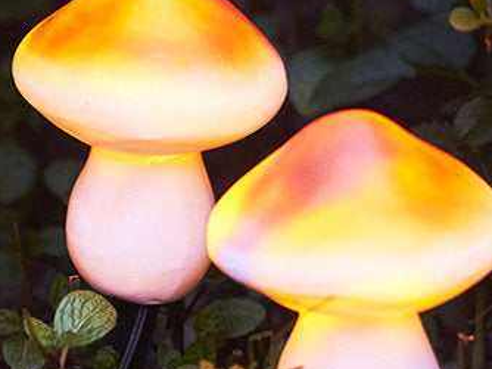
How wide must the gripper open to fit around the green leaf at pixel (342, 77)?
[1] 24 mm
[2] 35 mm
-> 1
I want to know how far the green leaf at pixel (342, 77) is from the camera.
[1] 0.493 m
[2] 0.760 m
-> 2
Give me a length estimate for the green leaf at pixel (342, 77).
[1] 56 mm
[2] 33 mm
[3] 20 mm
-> 1
